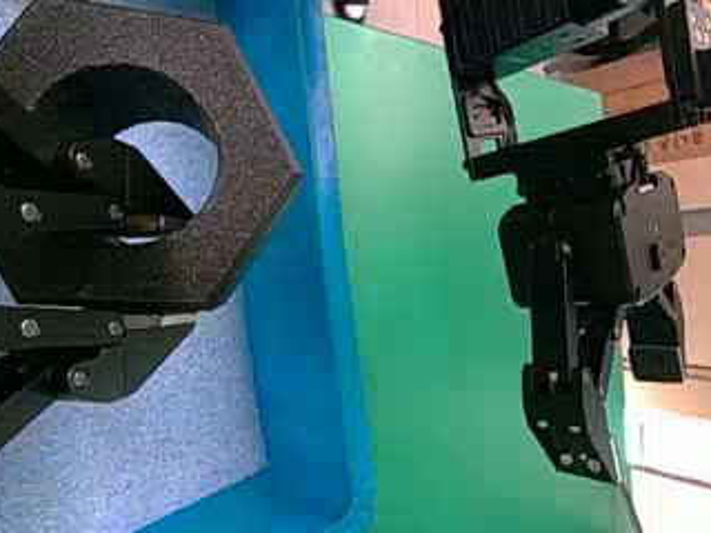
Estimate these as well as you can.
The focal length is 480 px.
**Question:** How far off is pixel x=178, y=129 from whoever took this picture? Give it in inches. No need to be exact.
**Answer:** About 13 in.

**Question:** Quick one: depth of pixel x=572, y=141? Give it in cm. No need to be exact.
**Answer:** About 19 cm.

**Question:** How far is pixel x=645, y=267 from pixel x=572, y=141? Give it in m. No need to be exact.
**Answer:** About 0.06 m.

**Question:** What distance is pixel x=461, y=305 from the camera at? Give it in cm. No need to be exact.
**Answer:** About 54 cm.

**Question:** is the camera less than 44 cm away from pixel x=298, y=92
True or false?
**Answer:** True.

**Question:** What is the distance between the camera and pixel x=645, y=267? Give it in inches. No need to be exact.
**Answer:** About 7 in.

